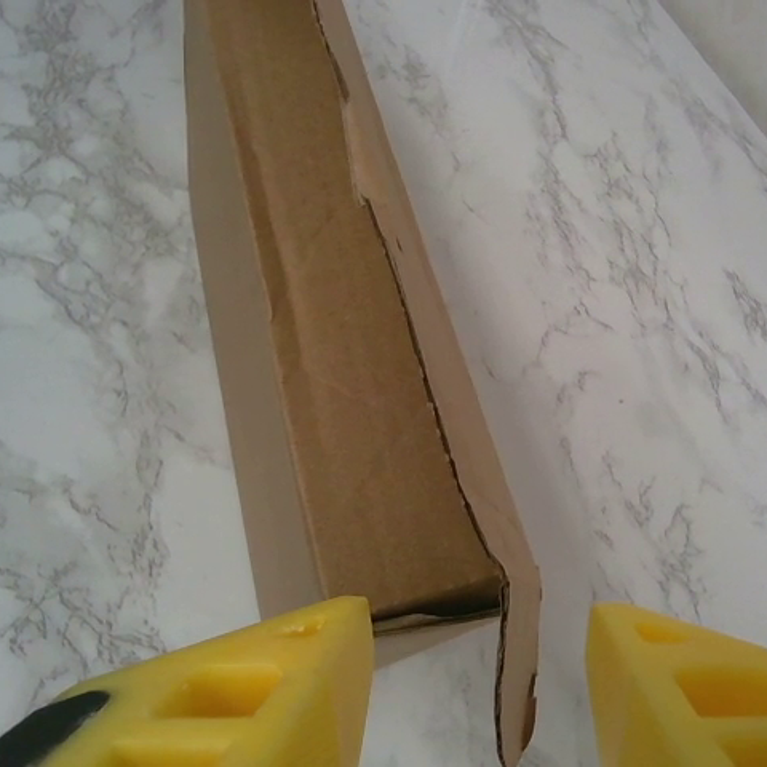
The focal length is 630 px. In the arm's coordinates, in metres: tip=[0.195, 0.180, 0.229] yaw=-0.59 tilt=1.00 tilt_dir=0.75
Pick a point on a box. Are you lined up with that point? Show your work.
Box: at (376, 499)
Where the gripper would land if lowered vertically: (312, 710)
Gap right in the image ≈ -0.008 m, ignoring height (the point only appears right of the landing spot because of the viewpoint)
Gap up in the image ≈ 0.038 m
Image right, in the arm's axes = (cos(yaw), sin(yaw)) = (cos(-0.59), sin(-0.59)) = (0.831, -0.556)
Image up, in the arm's axes = (-sin(yaw), cos(yaw)) = (0.556, 0.831)
Move = gap right × image right + gap up × image up = -0.008 × (0.831, -0.556) + 0.038 × (0.556, 0.831) = (0.014, 0.036) m
Goal = tip + move = (0.195, 0.180) + (0.014, 0.036) = (0.209, 0.216) m
Distance to move = √(0.014² + 0.036²) = 0.039 m
Lined up (within 0.02 m)? 0.039 ≥ 0.02, so no
